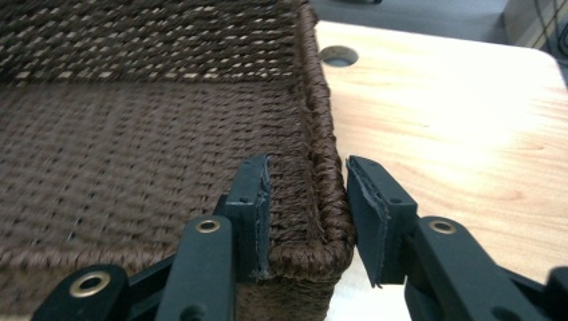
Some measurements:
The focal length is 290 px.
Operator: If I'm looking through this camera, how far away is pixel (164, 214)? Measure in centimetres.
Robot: 22.5 cm
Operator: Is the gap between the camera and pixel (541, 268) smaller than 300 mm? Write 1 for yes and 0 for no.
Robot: 1
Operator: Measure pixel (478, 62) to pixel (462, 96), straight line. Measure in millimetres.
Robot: 78 mm
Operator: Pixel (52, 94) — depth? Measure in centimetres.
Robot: 32.3 cm
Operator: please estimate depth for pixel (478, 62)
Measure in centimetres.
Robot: 35.2 cm
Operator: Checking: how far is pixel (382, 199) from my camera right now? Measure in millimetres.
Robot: 77 mm
